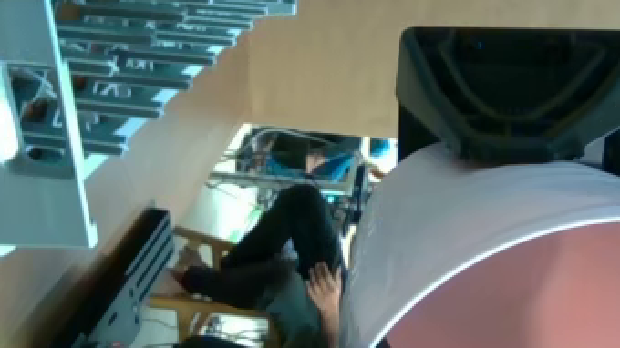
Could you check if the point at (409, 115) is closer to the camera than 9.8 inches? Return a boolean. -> True
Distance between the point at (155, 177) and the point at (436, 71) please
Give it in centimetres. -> 53.3 centimetres
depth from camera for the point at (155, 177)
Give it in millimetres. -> 641 millimetres
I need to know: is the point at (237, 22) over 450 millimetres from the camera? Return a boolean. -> True
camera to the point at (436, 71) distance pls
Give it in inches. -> 5.7 inches
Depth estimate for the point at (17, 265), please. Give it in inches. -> 16.9 inches
